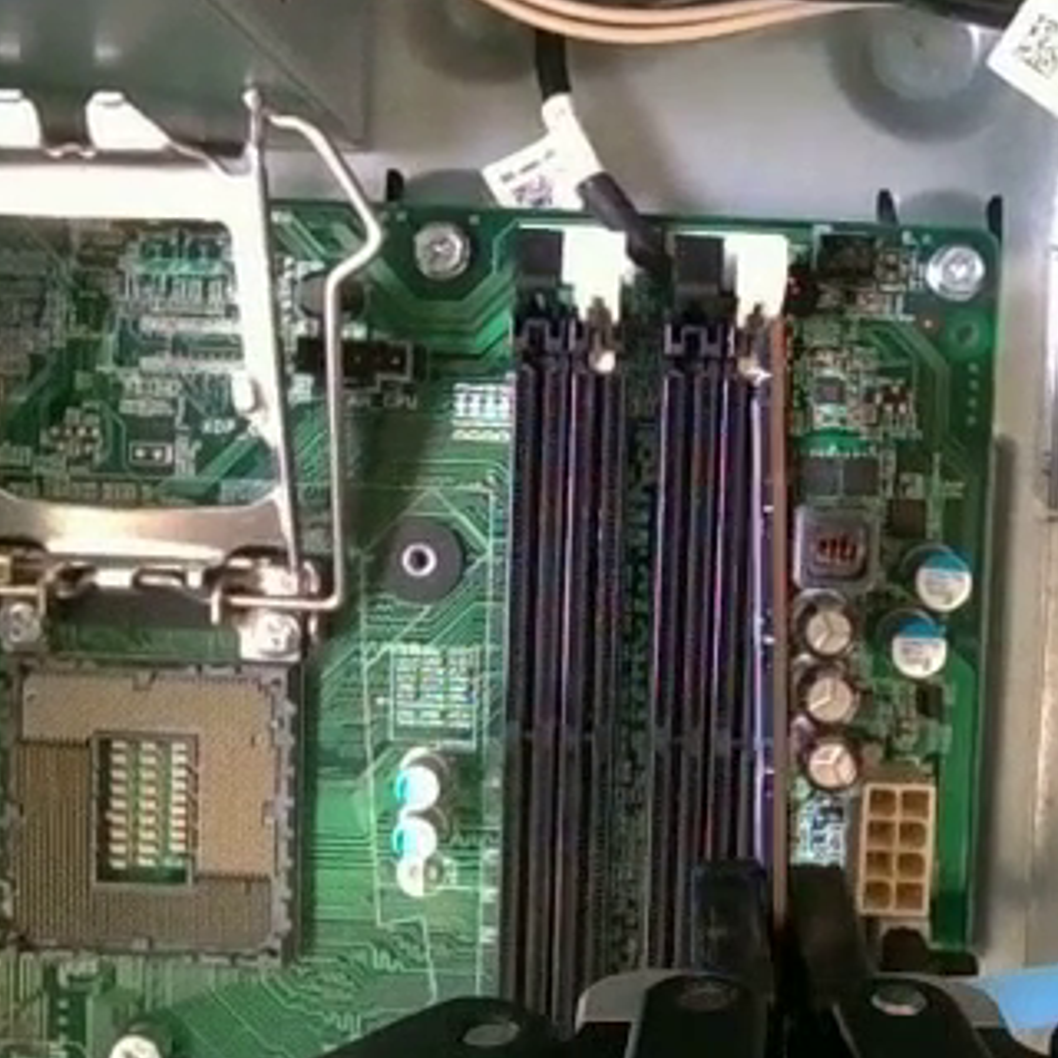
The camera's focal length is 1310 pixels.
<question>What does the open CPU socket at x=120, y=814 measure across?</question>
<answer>About 4.0 centimetres.</answer>
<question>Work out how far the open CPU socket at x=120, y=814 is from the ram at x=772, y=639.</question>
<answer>About 9.6 centimetres.</answer>
